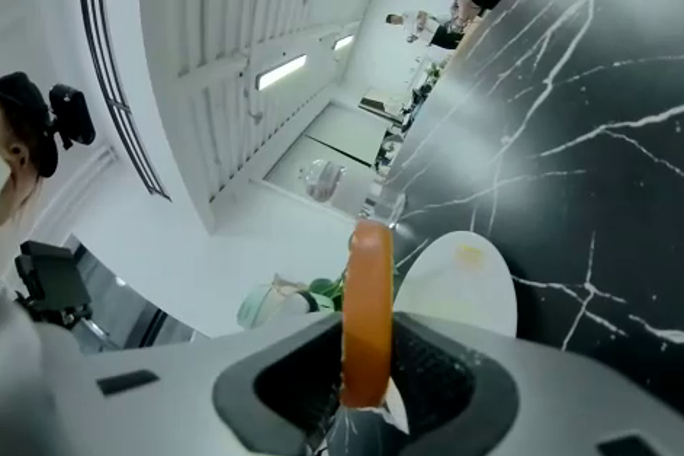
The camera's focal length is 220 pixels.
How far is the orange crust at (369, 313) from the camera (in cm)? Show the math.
Real size ≈ 2.3 cm
Opposite edges: (341, 313), (392, 314)
Size in pixels = √((392 - 341)² + (314 - 313)²) = 51 px
Depth = focal length × real size / size in pixels = 220 × 2.3 / 51 = 9.9 cm
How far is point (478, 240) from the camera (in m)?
0.14
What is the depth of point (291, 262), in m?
2.89
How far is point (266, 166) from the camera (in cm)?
355.0
